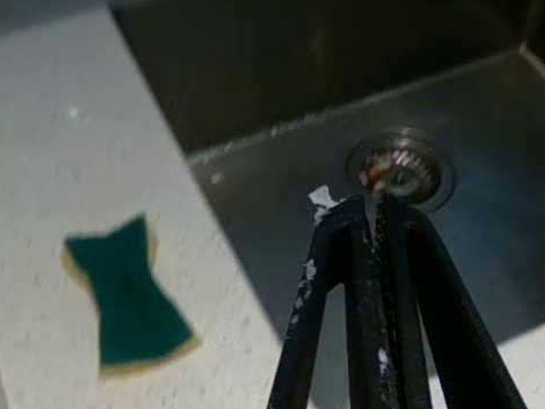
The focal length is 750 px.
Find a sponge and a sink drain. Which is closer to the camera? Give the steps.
Sponge: pixel (147, 336), depth: about 44.3 cm
Sink drain: pixel (401, 170), depth: about 81.0 cm
Depths: 44.3 < 81.0
Answer: sponge
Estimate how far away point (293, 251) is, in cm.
74.3
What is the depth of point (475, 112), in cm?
85.9
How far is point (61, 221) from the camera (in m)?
0.489
